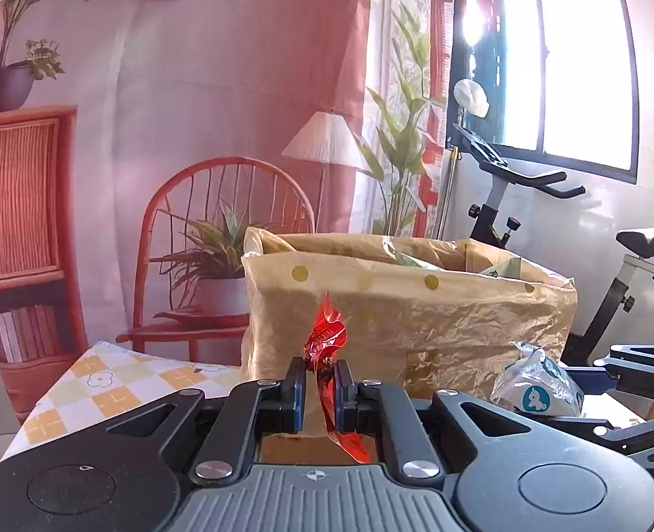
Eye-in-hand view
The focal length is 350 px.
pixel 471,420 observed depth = 7.8 centimeters
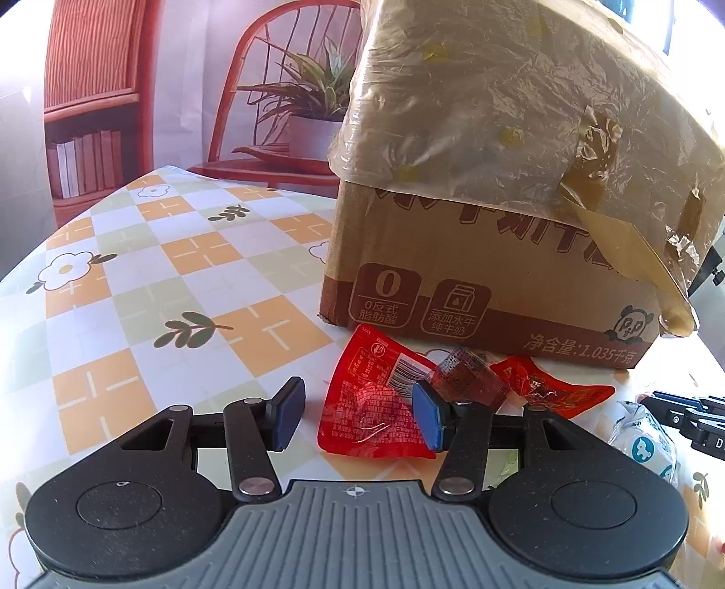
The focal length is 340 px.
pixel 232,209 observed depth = 32.6 centimeters
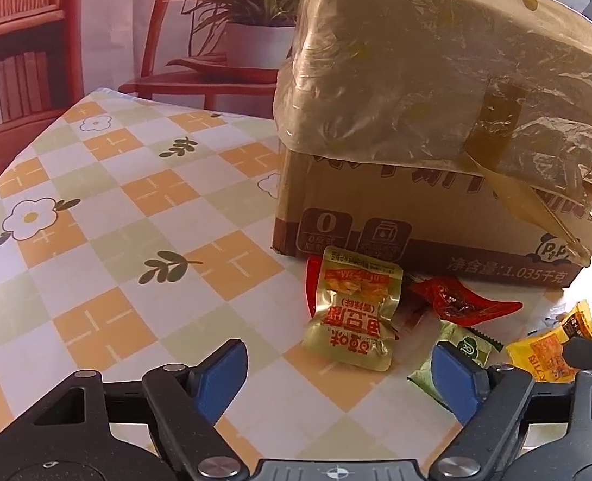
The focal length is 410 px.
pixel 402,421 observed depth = 22.4 centimeters
